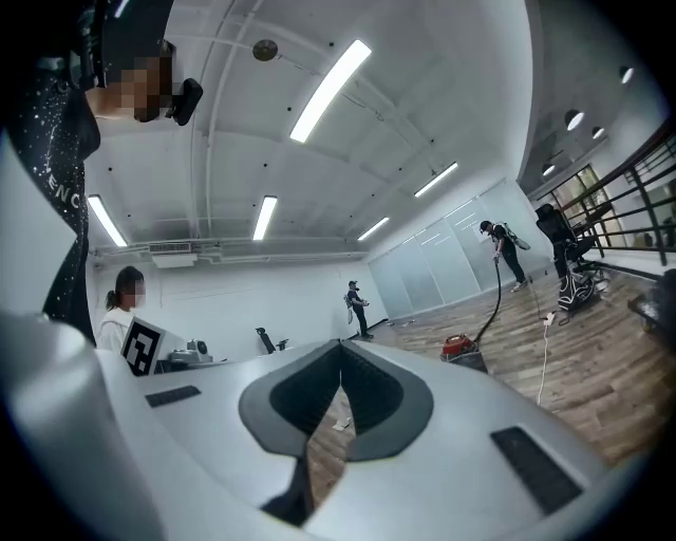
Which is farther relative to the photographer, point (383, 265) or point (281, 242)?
point (383, 265)

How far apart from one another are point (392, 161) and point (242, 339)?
5.929 meters

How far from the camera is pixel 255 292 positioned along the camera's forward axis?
4.060 metres

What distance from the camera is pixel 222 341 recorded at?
313.5 centimetres

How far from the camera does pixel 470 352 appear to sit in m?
0.976

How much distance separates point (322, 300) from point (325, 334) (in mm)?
1081

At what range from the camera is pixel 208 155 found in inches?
67.01

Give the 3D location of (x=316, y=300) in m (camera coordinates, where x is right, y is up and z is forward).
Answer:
(-0.741, -1.054, 5.010)

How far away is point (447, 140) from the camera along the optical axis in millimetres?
2982

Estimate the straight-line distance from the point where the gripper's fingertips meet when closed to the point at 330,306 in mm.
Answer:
5243

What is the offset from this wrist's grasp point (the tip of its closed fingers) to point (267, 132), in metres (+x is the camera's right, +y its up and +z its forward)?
(-1.180, 2.290, 1.935)

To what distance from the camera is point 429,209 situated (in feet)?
15.157

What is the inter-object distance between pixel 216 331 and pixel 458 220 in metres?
7.197

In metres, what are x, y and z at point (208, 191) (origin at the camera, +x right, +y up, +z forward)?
(-2.408, 1.399, 2.287)

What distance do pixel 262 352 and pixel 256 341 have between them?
31.4 cm

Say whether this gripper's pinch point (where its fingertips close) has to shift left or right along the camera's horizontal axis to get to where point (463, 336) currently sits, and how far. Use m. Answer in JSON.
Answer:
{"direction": "right", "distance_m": 1.073}

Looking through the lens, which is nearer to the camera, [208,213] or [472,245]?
[208,213]

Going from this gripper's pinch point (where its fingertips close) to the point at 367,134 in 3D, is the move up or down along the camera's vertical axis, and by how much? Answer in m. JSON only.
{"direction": "up", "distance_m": 2.814}

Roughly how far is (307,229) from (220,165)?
11.072 feet

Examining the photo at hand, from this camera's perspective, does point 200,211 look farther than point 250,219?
No

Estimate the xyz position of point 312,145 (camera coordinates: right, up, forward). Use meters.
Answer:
(-0.534, 2.389, 2.646)

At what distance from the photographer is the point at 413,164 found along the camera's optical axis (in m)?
3.687

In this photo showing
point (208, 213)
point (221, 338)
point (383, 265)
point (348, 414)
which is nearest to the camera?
point (348, 414)

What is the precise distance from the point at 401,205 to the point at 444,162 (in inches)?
79.36

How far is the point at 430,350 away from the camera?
2083mm

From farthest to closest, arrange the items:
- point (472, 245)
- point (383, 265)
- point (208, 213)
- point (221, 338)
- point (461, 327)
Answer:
point (383, 265), point (472, 245), point (221, 338), point (208, 213), point (461, 327)

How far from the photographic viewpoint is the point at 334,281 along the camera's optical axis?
5.705 m
